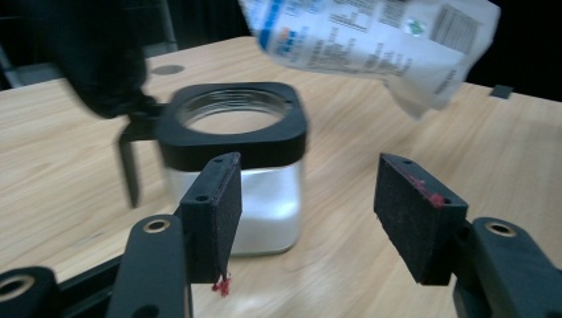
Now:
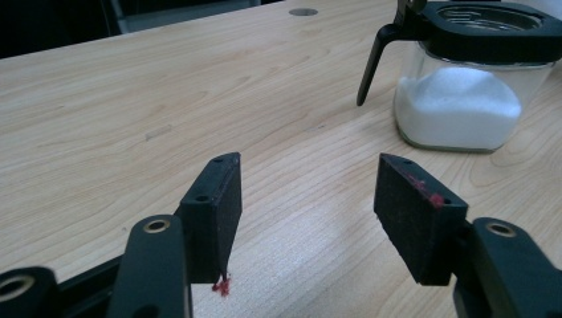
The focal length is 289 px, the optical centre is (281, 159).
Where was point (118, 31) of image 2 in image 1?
[7, 83]
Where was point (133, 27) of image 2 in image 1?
[27, 78]
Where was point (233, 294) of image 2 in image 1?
out of view
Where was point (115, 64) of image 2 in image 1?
out of view
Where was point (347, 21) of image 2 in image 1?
[209, 79]
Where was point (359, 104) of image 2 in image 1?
[134, 206]
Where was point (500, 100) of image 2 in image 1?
[264, 201]
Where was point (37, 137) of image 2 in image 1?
out of view
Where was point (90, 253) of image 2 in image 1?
out of view
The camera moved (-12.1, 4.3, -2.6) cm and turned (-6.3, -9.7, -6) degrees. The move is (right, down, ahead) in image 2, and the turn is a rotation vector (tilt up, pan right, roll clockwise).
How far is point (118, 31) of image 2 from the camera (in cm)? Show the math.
Match in image 1: (7, 83)
Lens distortion: small
Corrected for the turn = (7, 83) rotated by (6.3, 9.7, 6) degrees = (89, 36)
Parallax in x = 89 - 118 = -29 px
Pixels from centre = 89 - 281 = -192 px
Depth = (focal length * move right - pixels from centre * move ahead) / parallax = (289 * (-12.1) - (-192) * (-2.6)) / (-29) = (-3496.9 - 499.2) / (-29) = -3996.1 / (-29) = 137.8 cm
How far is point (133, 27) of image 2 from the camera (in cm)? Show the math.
Match in image 1: (27, 78)
Lens distortion: small
Corrected for the turn = (27, 78) rotated by (6.3, 9.7, 6) degrees = (105, 33)
Parallax in x = 105 - 133 = -28 px
Pixels from centre = 105 - 281 = -176 px
Depth = (focal length * move right - pixels from centre * move ahead) / parallax = (289 * (-12.1) - (-176) * (-2.6)) / (-28) = (-3496.9 - 457.6) / (-28) = -3954.5 / (-28) = 141.2 cm
